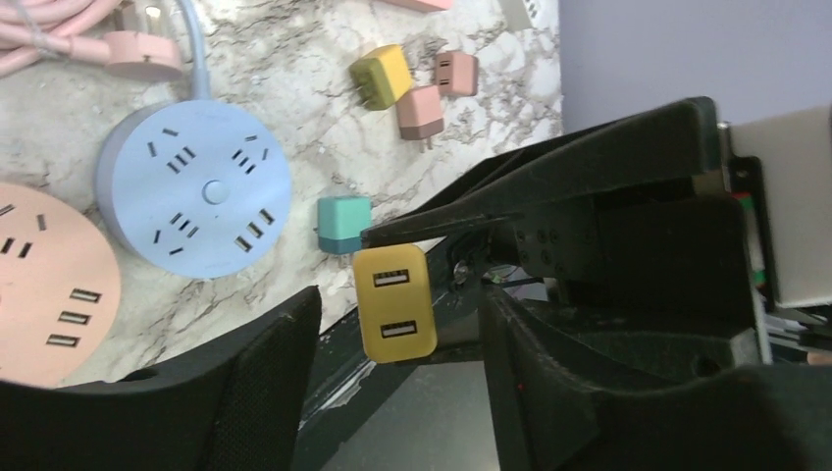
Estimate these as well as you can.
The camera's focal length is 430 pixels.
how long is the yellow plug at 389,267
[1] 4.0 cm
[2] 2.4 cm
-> 1
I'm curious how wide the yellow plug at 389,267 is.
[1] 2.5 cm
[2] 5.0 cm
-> 1
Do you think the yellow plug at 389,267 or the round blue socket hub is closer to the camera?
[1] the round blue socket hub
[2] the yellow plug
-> 2
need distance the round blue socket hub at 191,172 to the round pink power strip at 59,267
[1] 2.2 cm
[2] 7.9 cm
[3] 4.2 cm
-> 2
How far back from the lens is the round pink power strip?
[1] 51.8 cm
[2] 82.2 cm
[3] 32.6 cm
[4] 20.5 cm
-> 4
